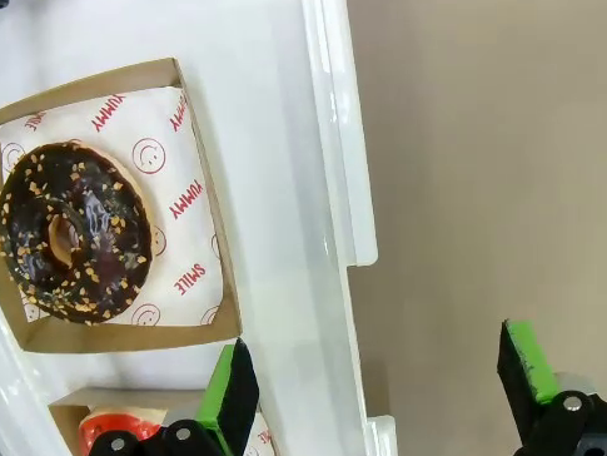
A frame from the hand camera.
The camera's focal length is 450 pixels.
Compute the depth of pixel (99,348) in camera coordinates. Approximately 22.5 centimeters.
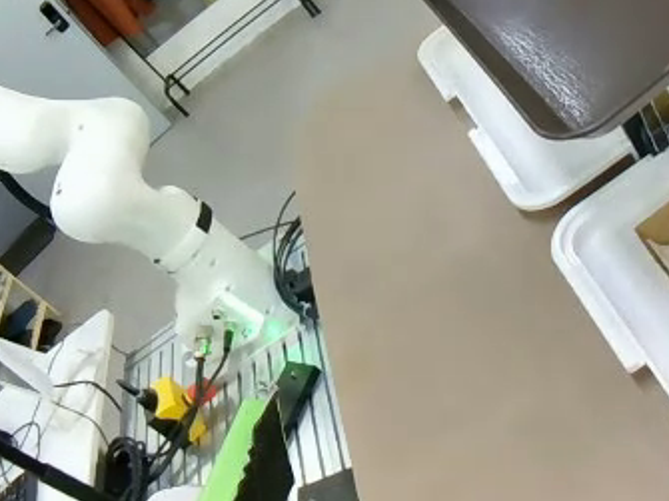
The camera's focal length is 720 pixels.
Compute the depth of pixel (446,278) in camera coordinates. Approximately 72.1 centimeters.
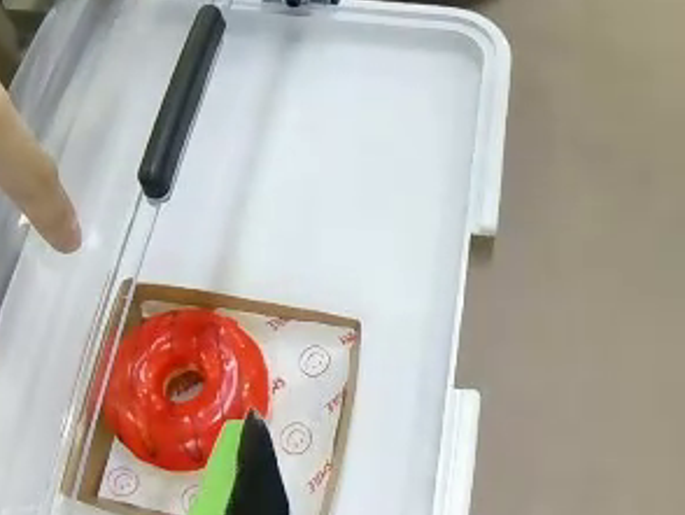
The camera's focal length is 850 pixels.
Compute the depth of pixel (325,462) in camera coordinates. Approximately 45.6 centimeters.
